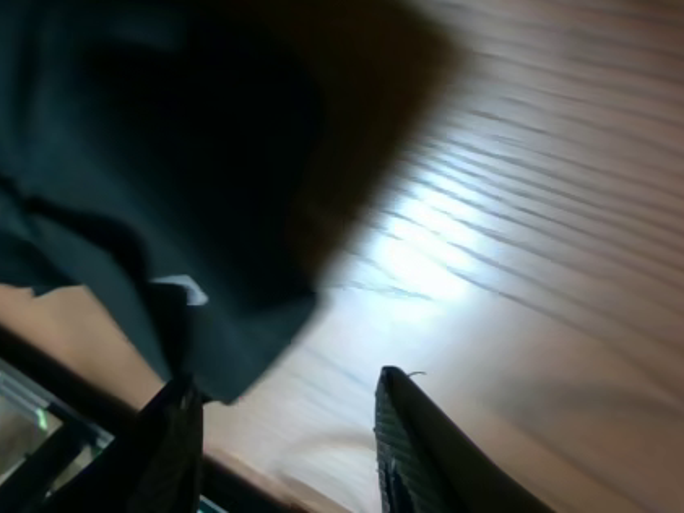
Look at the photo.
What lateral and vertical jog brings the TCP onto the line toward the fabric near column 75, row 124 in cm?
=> left 5.6 cm, up 3.6 cm
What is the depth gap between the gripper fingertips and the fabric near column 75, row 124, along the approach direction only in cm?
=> approx. 6.4 cm
